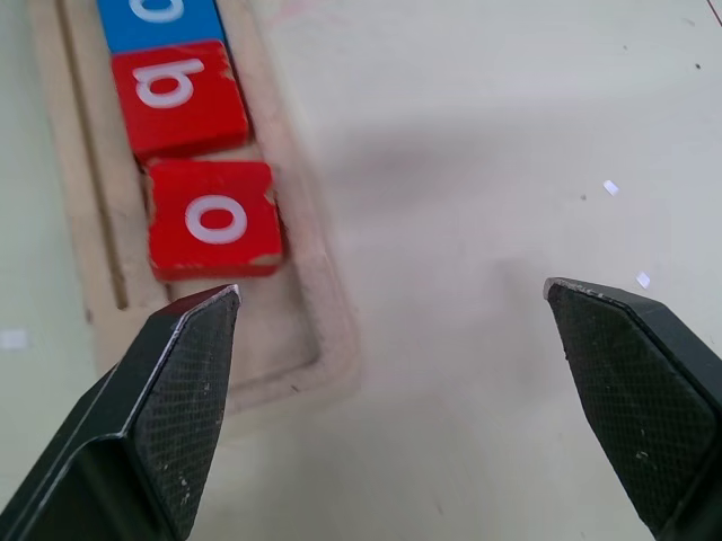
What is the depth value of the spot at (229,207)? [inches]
4.3 in
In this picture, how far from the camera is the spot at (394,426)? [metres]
0.105 m
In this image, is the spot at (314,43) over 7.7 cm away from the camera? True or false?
true
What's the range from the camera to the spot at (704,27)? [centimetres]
16.3 cm
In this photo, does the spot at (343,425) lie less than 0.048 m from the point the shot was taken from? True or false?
false
